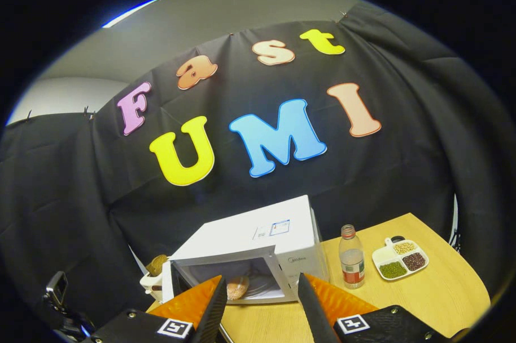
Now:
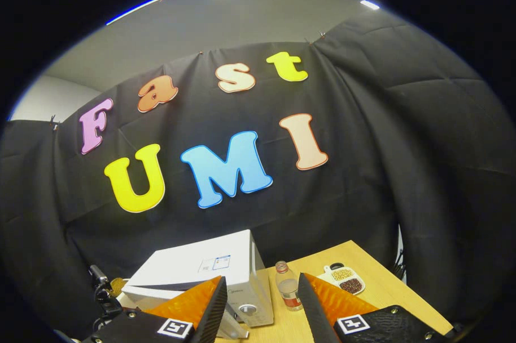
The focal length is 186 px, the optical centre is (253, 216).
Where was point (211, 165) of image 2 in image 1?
[262, 133]
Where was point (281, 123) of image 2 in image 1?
[329, 92]
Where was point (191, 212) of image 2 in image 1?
[243, 181]
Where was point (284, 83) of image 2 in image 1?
[323, 56]
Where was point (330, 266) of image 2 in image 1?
[391, 239]
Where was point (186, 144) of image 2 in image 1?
[233, 114]
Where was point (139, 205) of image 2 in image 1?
[188, 177]
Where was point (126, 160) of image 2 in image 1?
[171, 135]
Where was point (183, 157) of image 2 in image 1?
[232, 126]
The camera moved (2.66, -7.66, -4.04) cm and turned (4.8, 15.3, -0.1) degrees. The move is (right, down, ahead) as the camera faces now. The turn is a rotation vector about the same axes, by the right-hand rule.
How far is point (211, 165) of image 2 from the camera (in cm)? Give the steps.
In image 1: (262, 133)
Lens distortion: too large to triangulate
Depth ~ 71.6 cm
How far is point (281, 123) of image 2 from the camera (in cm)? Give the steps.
In image 1: (329, 92)
Lens distortion: too large to triangulate
Depth ~ 68.1 cm
